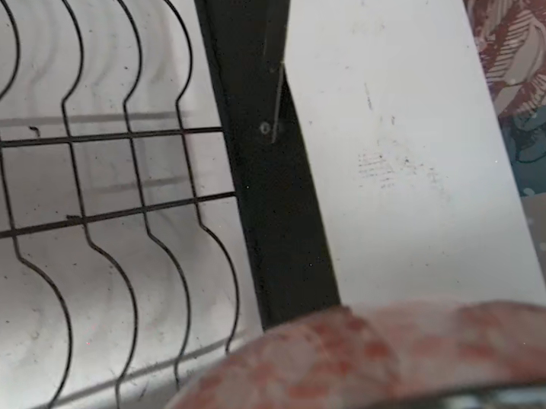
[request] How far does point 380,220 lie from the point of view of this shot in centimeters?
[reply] Roughly 44.8 centimeters from the viewpoint.
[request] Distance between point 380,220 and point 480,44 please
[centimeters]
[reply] Looks like 35.2 centimeters.
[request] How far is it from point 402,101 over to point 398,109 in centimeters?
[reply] Looks like 1.1 centimeters.
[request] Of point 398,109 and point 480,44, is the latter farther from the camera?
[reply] Yes
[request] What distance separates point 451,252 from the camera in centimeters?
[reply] Point 451,252 sits about 52.0 centimeters away.
